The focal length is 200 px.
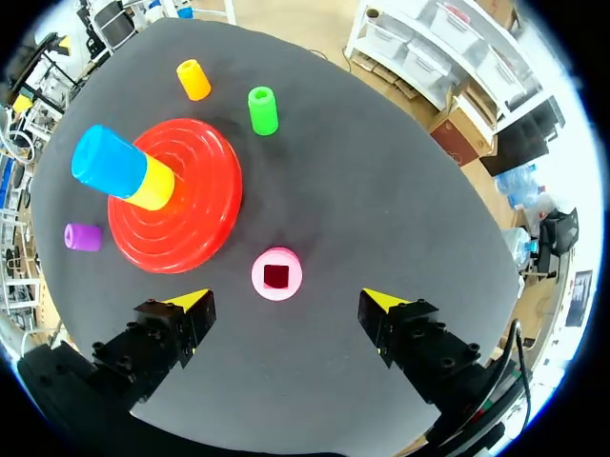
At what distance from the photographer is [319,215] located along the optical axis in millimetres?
191

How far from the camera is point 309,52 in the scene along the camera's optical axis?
0.216 m

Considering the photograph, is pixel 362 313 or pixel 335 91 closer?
pixel 362 313

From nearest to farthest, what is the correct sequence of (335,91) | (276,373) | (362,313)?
(362,313) → (276,373) → (335,91)

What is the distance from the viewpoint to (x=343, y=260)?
0.187m

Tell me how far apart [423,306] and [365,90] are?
25.3 centimetres

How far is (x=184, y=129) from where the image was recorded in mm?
173

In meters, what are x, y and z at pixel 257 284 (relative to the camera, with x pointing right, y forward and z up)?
(-0.024, 0.131, -0.042)

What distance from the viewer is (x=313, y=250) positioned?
0.615 feet

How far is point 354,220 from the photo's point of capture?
19.1 cm

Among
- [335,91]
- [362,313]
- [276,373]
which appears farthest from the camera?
[335,91]

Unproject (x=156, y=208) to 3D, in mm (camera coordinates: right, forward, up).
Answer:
(-131, 161, 13)

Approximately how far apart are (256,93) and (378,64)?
1.536 m

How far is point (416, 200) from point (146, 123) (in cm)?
36.2

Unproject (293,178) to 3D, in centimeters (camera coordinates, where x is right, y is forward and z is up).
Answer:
(-0.1, 19.4, 4.3)

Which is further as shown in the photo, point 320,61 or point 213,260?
point 320,61

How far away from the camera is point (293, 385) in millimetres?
171

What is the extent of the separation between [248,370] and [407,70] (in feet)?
5.497

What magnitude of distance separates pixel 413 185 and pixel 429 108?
149.6 centimetres

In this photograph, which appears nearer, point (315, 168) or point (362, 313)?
point (362, 313)

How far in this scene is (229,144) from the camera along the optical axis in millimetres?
196

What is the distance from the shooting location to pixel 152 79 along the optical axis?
0.686ft

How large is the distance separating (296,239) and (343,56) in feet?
5.301
